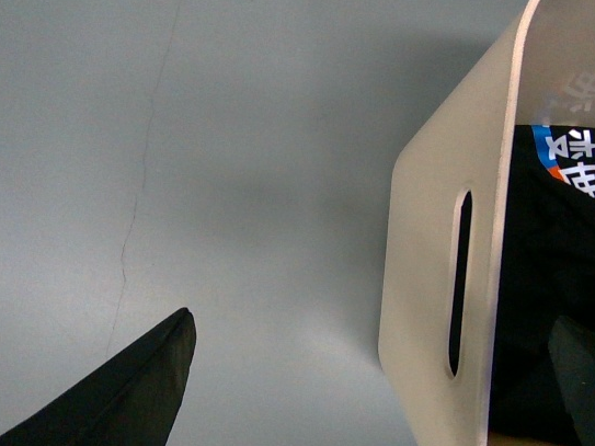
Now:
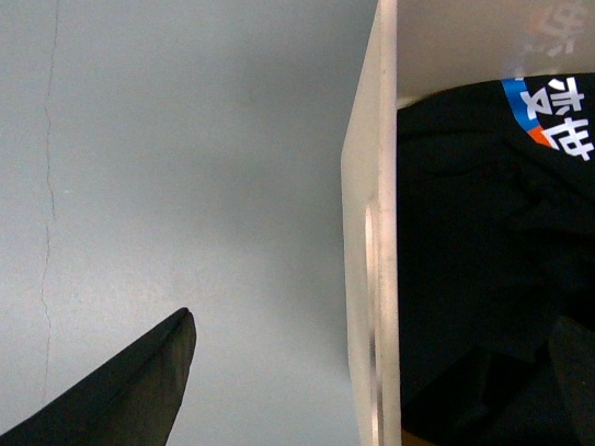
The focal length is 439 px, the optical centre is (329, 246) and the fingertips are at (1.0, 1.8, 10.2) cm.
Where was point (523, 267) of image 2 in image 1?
[534, 277]
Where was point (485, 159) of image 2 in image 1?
[513, 186]
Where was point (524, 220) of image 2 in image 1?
[538, 239]
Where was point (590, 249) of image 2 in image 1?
[590, 268]
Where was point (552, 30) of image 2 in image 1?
[574, 92]
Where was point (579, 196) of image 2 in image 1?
[585, 225]
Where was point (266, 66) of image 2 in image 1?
[340, 88]
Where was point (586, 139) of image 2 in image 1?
[593, 181]
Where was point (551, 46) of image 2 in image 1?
[573, 104]
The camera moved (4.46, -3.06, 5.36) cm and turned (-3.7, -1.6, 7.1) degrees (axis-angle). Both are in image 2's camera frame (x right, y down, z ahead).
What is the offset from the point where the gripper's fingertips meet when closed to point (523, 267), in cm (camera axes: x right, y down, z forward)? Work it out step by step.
Same point in image 1: (534, 277)
Lens distortion: small
Corrected for the turn = (534, 277) rotated by (3.7, 1.6, -7.1) degrees = (550, 222)
Disparity in y = 222 - 267 = -45 px
Pixels from centre = 222 - 246 = -24 px
Depth = (focal length × move down - pixels from centre × move ahead) / disparity = (439 × (-3.06) - (-24) × 5.36) / (-45) = (-1343.34 - (-128.64)) / (-45) = -1214.7 / (-45) = 27.0 cm
Right of the camera = (x - centre x) × depth / focal length = (523 - 329) × 27.0 / 439 = 11.9 cm
Down from the camera = (y - centre y) × depth / focal length = (267 - 246) × 27.0 / 439 = 1.3 cm
From the fingertips = (right, down, depth) - fingertips = (11.9, 1.3, 27.0) - (1.0, 1.8, 10.2) = (10.9, -0.5, 16.8) cm
Between the fingers? no
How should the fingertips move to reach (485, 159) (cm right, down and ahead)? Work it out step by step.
Same point in image 1: (513, 186)
Lens distortion: small
Corrected for the turn = (513, 186) rotated by (3.7, 1.6, -7.1) degrees = (519, 132)
Disparity in x = 519 - 485 = 34 px
Pixels from centre = 519 - 329 = 190 px
Depth = (focal length × move right - pixels from centre × move ahead) / disparity = (439 × 4.46 - 190 × 5.36) / 34 = (1957.94 - 1018.4) / 34 = 939.54 / 34 = 27.6 cm
Right of the camera = (x - centre x) × depth / focal length = (485 - 329) × 27.6 / 439 = 9.8 cm
Down from the camera = (y - centre y) × depth / focal length = (159 - 246) × 27.6 / 439 = -5.5 cm
From the fingertips = (right, down, depth) - fingertips = (9.8, -5.5, 27.6) - (1.0, 1.8, 10.2) = (8.8, -7.3, 17.4) cm
Between the fingers? no
